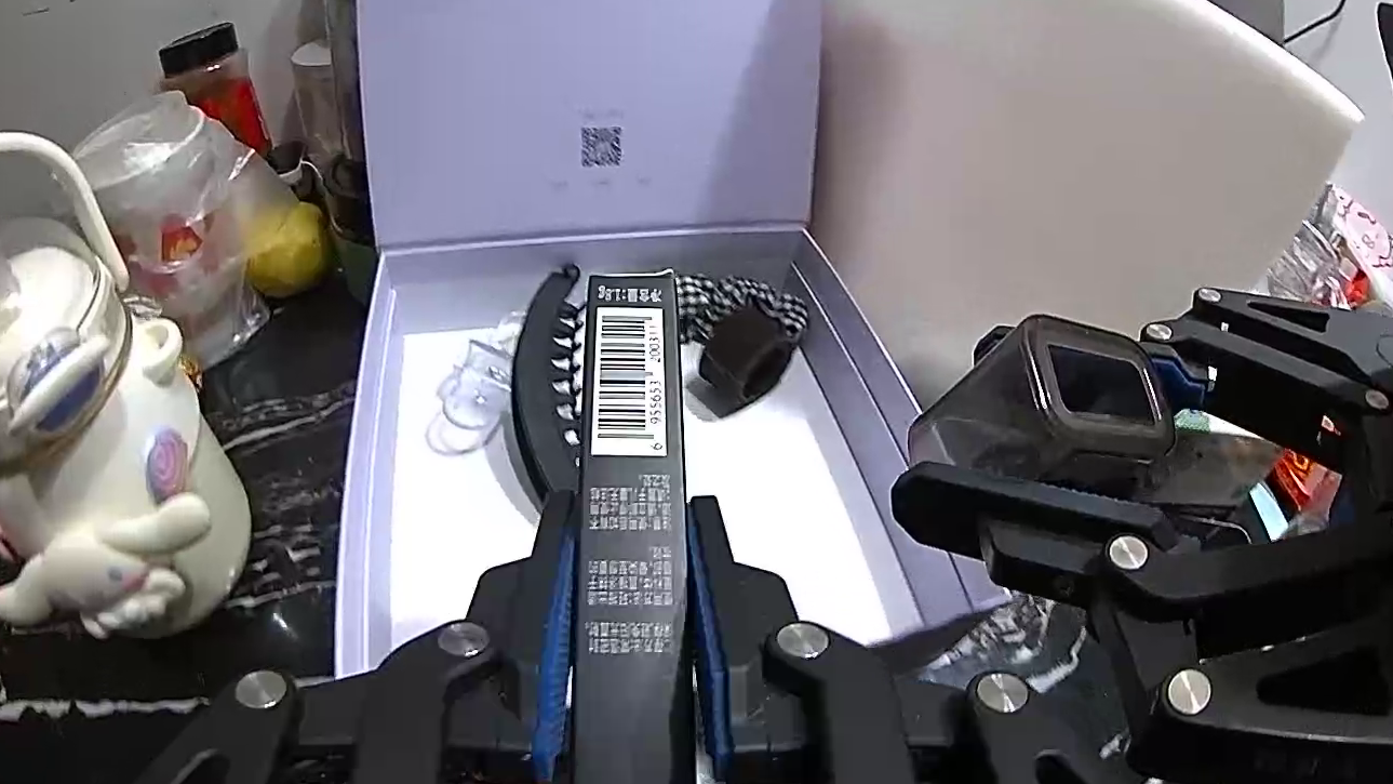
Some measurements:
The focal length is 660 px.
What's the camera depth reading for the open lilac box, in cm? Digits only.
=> 24.3
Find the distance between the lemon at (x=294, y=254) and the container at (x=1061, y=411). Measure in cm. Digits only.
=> 36.6
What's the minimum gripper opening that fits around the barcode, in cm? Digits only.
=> 1.3
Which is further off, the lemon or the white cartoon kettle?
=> lemon
